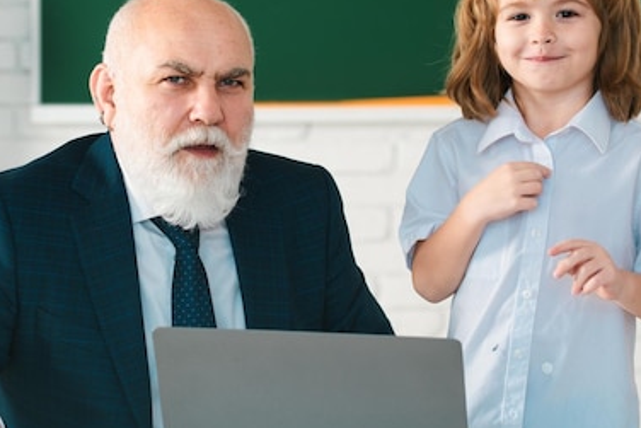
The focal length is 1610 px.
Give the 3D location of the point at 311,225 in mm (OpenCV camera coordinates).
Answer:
(-14, 17, 2319)

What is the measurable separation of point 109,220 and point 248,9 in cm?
173

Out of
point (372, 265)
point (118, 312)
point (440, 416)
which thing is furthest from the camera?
point (372, 265)

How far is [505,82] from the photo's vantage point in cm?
251

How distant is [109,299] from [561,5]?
0.81 m

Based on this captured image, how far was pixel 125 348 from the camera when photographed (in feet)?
6.88

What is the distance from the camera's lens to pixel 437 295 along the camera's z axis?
2459 millimetres

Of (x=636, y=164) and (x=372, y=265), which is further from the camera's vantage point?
(x=372, y=265)

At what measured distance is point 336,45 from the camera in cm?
383

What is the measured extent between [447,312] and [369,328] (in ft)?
4.91

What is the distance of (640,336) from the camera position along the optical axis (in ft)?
12.8

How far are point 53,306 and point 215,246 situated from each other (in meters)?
0.26

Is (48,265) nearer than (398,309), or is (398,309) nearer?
(48,265)

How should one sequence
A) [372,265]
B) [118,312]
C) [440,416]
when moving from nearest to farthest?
[440,416], [118,312], [372,265]

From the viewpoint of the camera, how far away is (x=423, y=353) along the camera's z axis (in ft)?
5.30

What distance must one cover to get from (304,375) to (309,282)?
2.15 feet

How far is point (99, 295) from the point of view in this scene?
211 cm

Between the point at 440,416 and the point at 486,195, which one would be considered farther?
the point at 486,195

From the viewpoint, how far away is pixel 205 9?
2.18m

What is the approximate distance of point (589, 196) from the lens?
7.87ft

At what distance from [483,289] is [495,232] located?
86mm

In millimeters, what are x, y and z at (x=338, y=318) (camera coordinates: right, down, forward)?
(26, 151, 2343)

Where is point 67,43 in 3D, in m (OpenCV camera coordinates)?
(-0.60, -0.40, 3.78)
